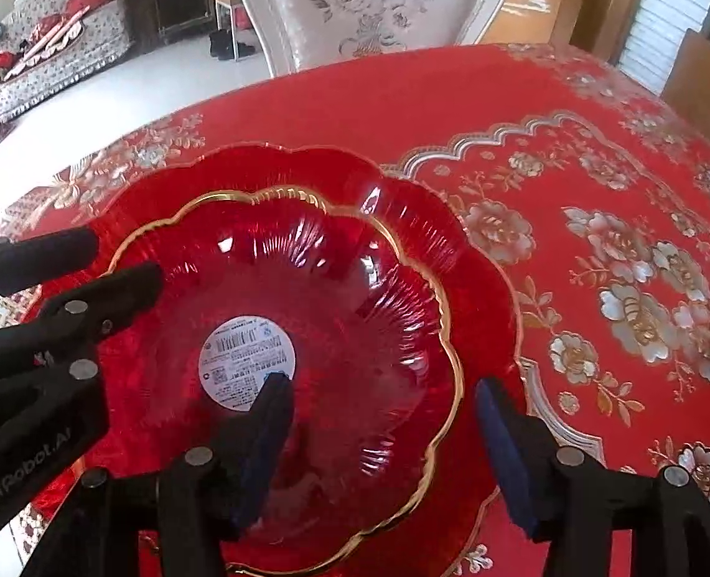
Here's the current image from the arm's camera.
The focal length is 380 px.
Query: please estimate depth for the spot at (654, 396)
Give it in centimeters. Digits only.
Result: 15.1
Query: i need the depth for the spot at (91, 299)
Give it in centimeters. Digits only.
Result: 9.4
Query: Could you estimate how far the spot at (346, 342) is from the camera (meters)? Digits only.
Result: 0.161
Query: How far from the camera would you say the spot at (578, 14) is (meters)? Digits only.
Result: 0.639
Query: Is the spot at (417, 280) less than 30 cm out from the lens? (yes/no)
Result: yes
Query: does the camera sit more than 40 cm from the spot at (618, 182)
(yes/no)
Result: no
